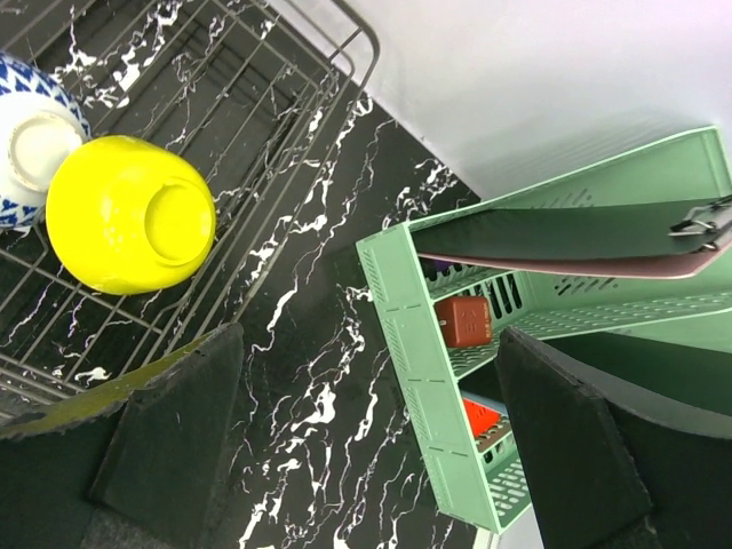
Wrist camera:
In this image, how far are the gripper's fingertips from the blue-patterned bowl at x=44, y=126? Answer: 25.6 centimeters
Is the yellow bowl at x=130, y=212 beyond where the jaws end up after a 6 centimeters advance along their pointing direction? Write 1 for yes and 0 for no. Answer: 1
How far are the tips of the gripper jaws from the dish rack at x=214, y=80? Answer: 39.6 centimeters
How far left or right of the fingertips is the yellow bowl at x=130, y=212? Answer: 14.7 centimeters left
